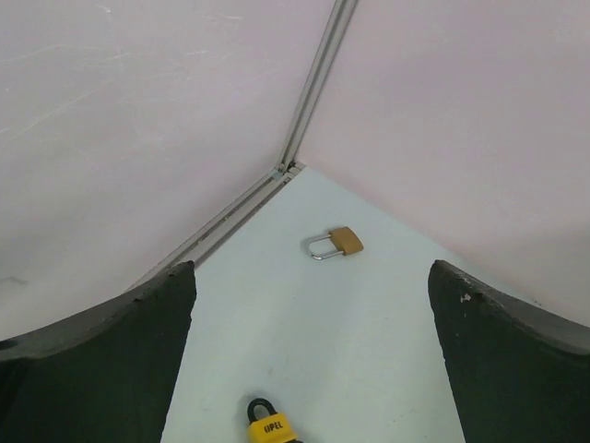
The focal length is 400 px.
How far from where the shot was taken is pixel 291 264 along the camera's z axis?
66.4cm

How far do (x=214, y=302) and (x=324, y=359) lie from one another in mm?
175

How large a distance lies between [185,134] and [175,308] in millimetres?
401

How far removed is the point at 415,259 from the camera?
2.548ft

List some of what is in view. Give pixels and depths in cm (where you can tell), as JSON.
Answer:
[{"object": "yellow padlock", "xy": [270, 426]}, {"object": "brass padlock", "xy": [336, 244], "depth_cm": 72.3}]

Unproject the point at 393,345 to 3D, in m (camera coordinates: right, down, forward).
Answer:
(0.153, 0.193, 0.609)

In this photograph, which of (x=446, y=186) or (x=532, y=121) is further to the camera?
(x=446, y=186)

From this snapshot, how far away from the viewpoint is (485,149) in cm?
71.4

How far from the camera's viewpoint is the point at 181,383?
1.556 feet

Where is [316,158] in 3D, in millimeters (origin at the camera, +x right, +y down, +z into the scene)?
(49, -140, 883)

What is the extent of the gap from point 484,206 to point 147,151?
0.625 metres

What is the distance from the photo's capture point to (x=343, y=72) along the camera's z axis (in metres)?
0.765

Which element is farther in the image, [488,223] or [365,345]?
[488,223]

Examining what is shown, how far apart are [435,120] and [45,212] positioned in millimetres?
635

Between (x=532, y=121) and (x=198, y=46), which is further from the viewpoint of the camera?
(x=532, y=121)

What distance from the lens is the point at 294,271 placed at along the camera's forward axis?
2.141 feet

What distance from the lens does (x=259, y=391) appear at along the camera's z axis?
0.495 metres

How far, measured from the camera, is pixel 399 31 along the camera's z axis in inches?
27.00
